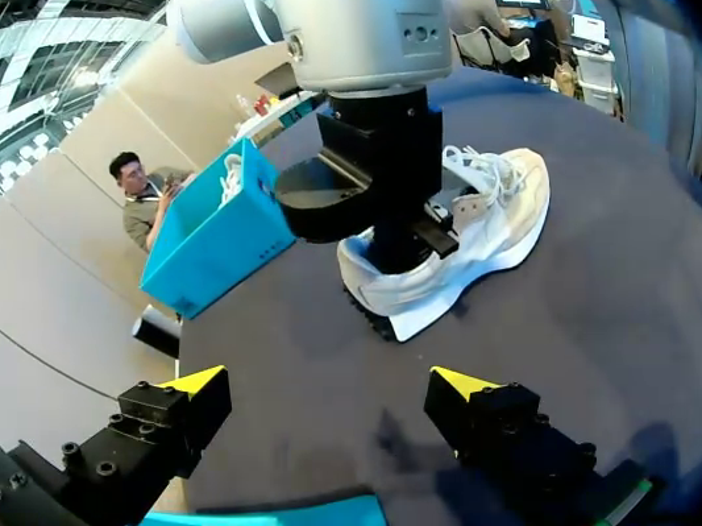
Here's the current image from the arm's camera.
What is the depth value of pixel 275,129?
198.7 cm
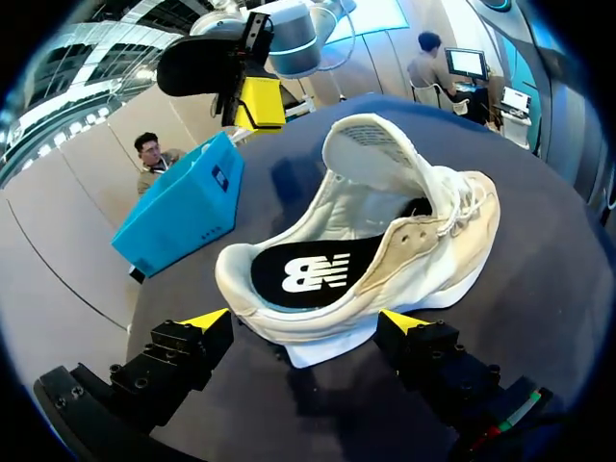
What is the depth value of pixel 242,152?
76.4 cm
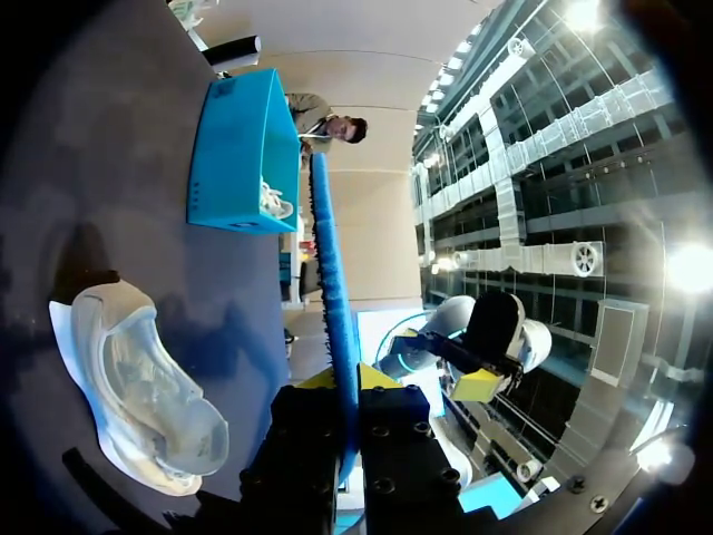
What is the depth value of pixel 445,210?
626.1 cm
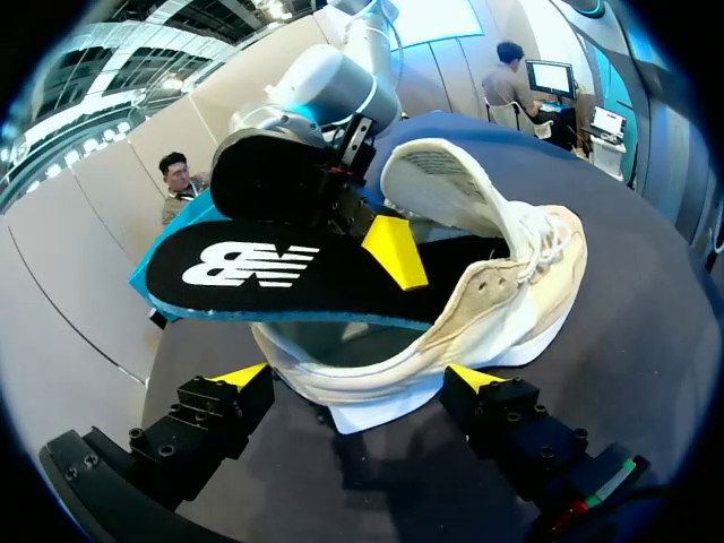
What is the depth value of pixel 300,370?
11.5 cm
